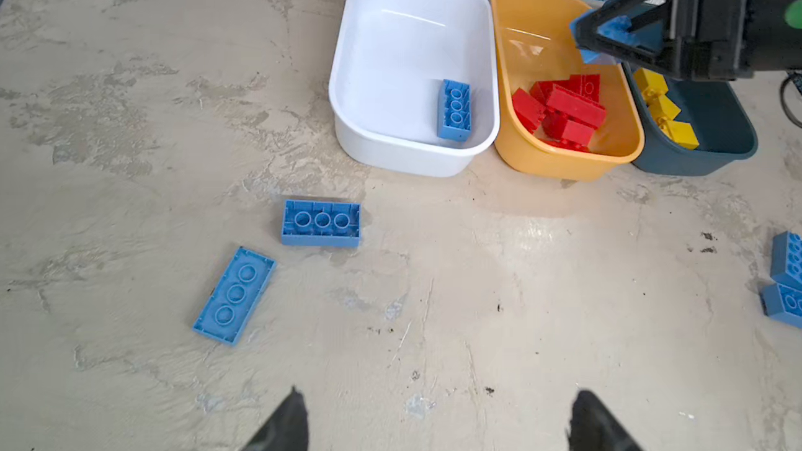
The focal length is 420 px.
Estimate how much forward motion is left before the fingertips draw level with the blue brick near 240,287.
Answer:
about 18.9 cm
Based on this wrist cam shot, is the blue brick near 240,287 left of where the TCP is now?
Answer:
yep
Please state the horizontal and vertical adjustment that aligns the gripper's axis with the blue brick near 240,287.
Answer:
14.9 cm to the left and 13.1 cm down
